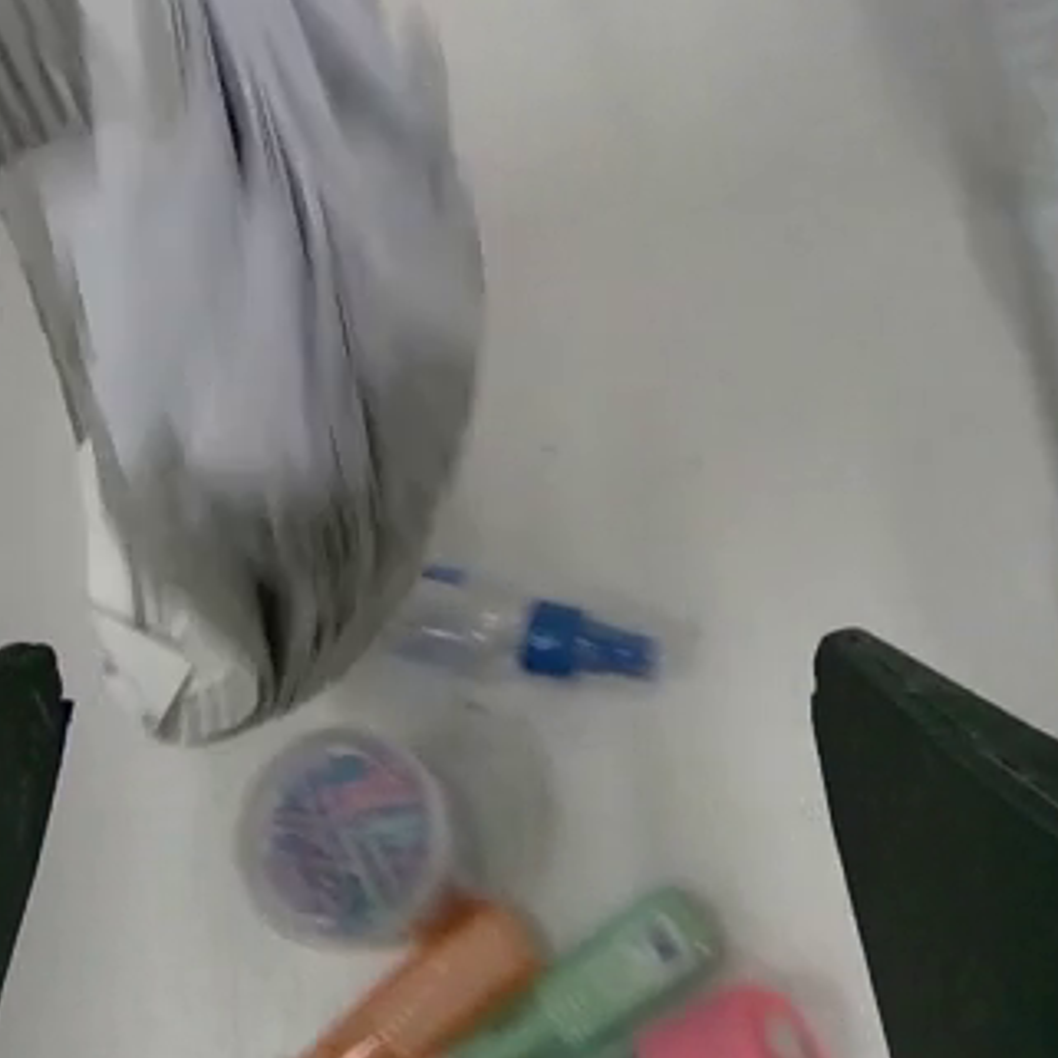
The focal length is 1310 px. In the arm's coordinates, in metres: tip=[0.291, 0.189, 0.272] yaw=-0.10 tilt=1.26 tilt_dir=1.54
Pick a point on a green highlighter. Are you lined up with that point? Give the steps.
Green highlighter: at (565, 1036)
Where the gripper would land if lowered vertically: (648, 882)
Offset right in the picture ≈ -0.024 m
Offset up in the picture ≈ -0.042 m
Picture right, in the arm's axes = (cos(yaw), sin(yaw)) = (cos(-0.10), sin(-0.10)) = (0.995, -0.100)
Picture up, in the arm's axes = (-sin(yaw), cos(yaw)) = (0.100, 0.995)
Move = offset right · picture right + offset up · picture up = -0.024 · (0.995, -0.100) + (-0.042) · (0.100, 0.995) = (-0.028, -0.039) m
New position = tip + move = (0.291, 0.189) + (-0.028, -0.039) = (0.263, 0.150) m
Distance to move = √((-0.028)² + (-0.039)²) = 0.048 m
Lined up (within 0.02 m)? 0.048 ≥ 0.02, so no
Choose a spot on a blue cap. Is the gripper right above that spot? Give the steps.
Blue cap: at (565, 641)
Where the gripper would land if lowered vertically: (648, 882)
Offset right in the picture ≈ -0.018 m
Offset up in the picture ≈ 0.066 m
Picture right, in the arm's axes = (cos(yaw), sin(yaw)) = (cos(-0.10), sin(-0.10)) = (0.995, -0.100)
Picture up, in the arm's axes = (-sin(yaw), cos(yaw)) = (0.100, 0.995)
Move = offset right · picture right + offset up · picture up = -0.018 · (0.995, -0.100) + 0.066 · (0.100, 0.995) = (-0.011, 0.067) m
New position = tip + move = (0.291, 0.189) + (-0.011, 0.067) = (0.280, 0.256) m
Distance to move = √((-0.011)² + 0.067²) = 0.068 m
Lined up (within 0.02 m)? 0.068 ≥ 0.02, so no
